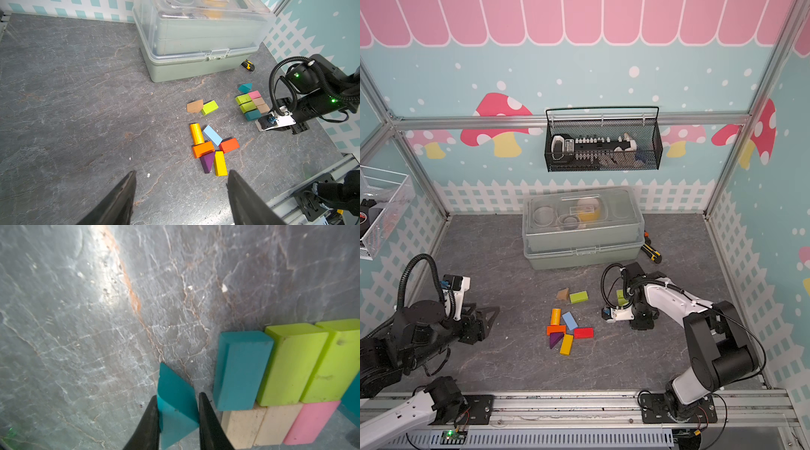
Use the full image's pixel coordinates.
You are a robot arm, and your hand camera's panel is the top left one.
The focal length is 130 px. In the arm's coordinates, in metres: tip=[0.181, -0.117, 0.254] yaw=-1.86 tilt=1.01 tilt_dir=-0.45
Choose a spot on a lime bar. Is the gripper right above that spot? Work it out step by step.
Lime bar: at (209, 107)
Spot straight below the gripper: (157, 184)
Error right in the image ≈ 0.153 m
Error up in the image ≈ 0.210 m
Image right, in the arm's axes = (cos(yaw), sin(yaw)) = (cos(-1.86), sin(-1.86)) = (-0.285, -0.958)
Image up, in the arm's axes = (-sin(yaw), cos(yaw)) = (0.958, -0.285)
Move = error right × image right + error up × image up = 0.153 × (-0.285, -0.958) + 0.210 × (0.958, -0.285) = (0.158, -0.206) m
New position = tip + move = (0.181, -0.117) + (0.158, -0.206) = (0.339, -0.323) m
Distance to move = √(0.158² + (-0.206)²) = 0.260 m
Lined up (within 0.02 m)? 0.260 ≥ 0.02, so no
